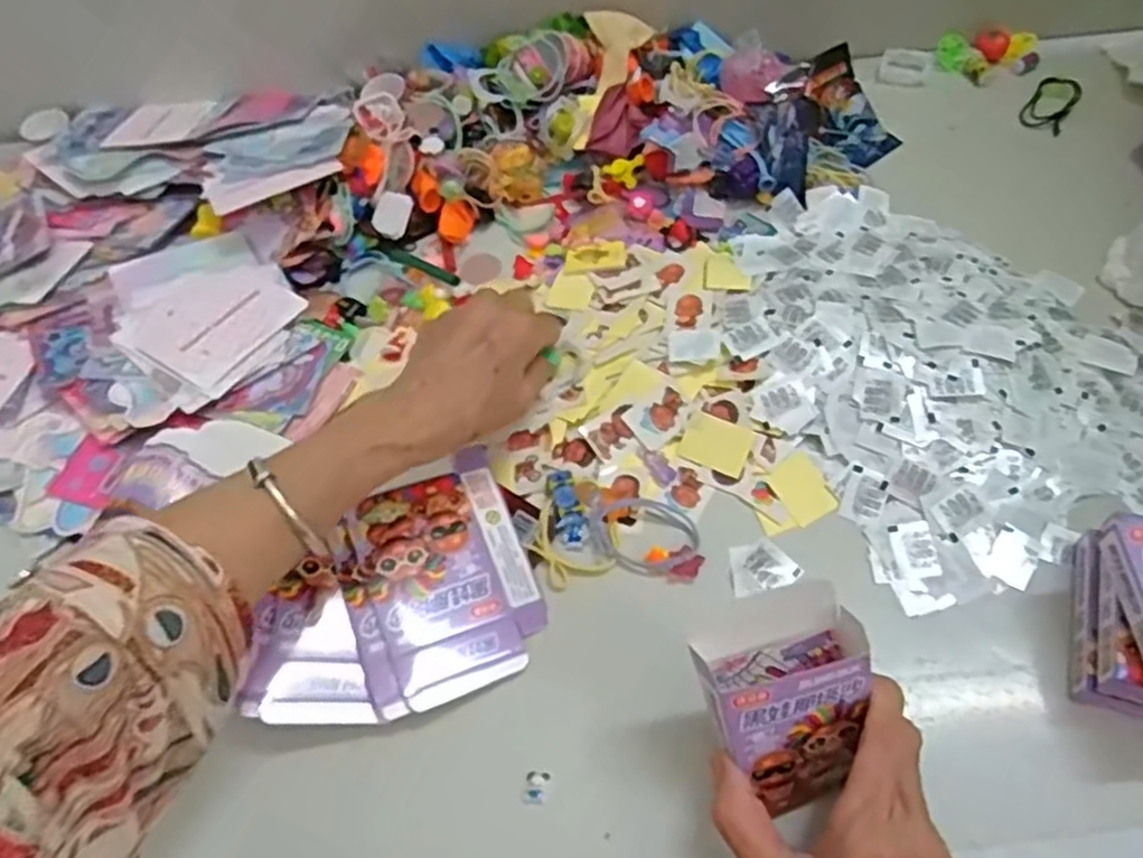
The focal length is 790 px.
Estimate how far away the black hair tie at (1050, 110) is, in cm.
63.4
